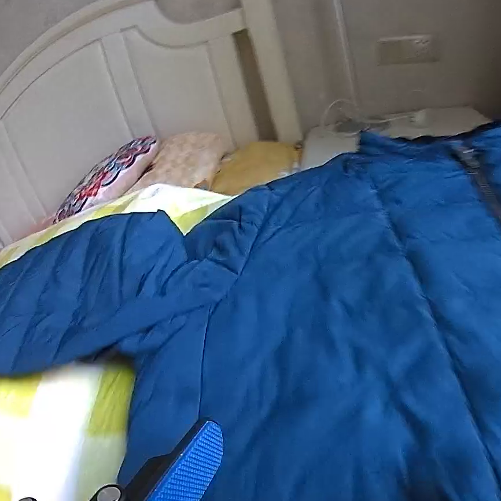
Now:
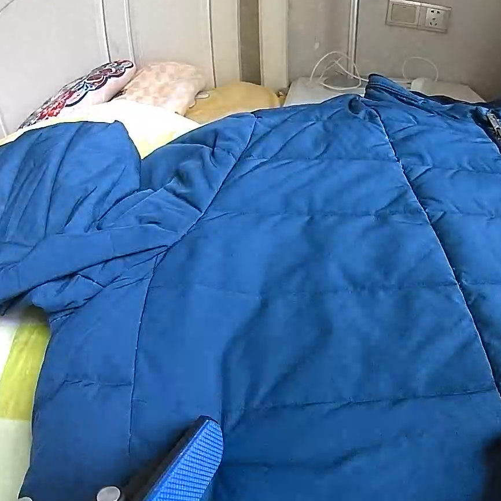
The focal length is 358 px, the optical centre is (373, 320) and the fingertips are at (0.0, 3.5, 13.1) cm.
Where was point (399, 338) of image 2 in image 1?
[381, 344]
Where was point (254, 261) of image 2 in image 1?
[279, 304]
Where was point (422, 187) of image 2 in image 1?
[401, 227]
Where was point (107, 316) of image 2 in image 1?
[177, 355]
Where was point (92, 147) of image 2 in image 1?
[145, 233]
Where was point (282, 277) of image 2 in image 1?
[300, 312]
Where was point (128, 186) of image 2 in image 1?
[179, 260]
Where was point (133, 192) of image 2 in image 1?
[184, 263]
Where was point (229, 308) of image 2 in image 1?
[264, 339]
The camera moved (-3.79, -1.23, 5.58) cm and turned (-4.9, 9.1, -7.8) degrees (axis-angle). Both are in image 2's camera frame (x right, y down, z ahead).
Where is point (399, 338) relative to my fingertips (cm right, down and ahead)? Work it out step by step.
Match in image 1: (381, 344)
Lens distortion: small
With the camera's turn undone = (381, 344) rotated by (4.9, -9.1, 7.8) degrees = (323, 310)
Disparity in x = 323 - 399 = -76 px
Pixels from centre = 323 - 373 = -50 px
Depth = (focal length * move right - pixels from centre * move ahead) / disparity = (358 * (-3.79) - (-50) * 5.58) / (-76) = (-1356.82 - (-279)) / (-76) = -1077.82 / (-76) = 14.2 cm
Right of the camera = (x - centre x) * depth / focal length = (399 - 373) * 14.2 / 358 = 1.0 cm
Down from the camera = (y - centre y) * depth / focal length = (338 - 320) * 14.2 / 358 = 0.7 cm
Offset = (right, down, depth) - fingertips = (1.0, 0.7, 14.2) - (0.0, 3.5, 13.1) = (1.0, -2.8, 1.1) cm
Is that point where the fingertips would close? no
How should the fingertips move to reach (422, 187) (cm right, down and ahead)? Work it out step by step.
Match in image 1: (401, 227)
Lens distortion: small
With the camera's turn undone = (401, 227) rotated by (4.9, -9.1, 7.8) degrees = (359, 195)
Disparity in x = 359 - 422 = -63 px
Pixels from centre = 359 - 373 = -14 px
Depth = (focal length * move right - pixels from centre * move ahead) / disparity = (358 * (-3.79) - (-14) * 5.58) / (-63) = (-1356.82 - (-78.12)) / (-63) = -1278.7 / (-63) = 20.3 cm
Right of the camera ≈ 2.9 cm
Down from the camera ≈ -8.0 cm
Offset = (right, down, depth) - fingertips = (2.9, -8.0, 20.3) - (0.0, 3.5, 13.1) = (2.9, -11.5, 7.2) cm
Is that point where the fingertips would close? no
